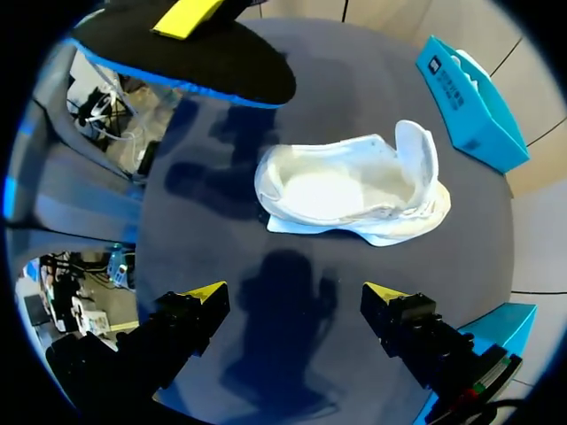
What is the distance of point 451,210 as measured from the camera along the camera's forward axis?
0.27 metres

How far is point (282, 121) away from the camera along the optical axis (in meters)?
0.29

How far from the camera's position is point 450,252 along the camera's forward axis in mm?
255

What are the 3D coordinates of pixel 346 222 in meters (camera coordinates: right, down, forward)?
(0.050, 0.005, 0.176)

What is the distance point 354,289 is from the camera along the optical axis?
24.5 centimetres

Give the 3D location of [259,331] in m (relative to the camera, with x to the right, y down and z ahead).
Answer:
(-0.053, 0.166, 0.231)

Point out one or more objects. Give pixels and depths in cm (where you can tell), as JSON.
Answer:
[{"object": "shoe", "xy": [355, 190], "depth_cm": 23.6}, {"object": "insole", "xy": [190, 58]}]

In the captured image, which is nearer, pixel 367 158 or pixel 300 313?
pixel 367 158

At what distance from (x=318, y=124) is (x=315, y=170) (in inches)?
5.35

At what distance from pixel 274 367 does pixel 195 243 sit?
0.749 feet

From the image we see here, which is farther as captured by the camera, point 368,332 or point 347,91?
point 347,91

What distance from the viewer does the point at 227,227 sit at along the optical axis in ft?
0.85

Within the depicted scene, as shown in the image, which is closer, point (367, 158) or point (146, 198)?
point (367, 158)

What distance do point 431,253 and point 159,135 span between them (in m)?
1.78

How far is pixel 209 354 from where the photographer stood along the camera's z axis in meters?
0.22

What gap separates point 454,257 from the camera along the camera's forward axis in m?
0.25

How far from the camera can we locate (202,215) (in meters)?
0.26

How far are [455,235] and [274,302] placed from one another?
1.150 feet
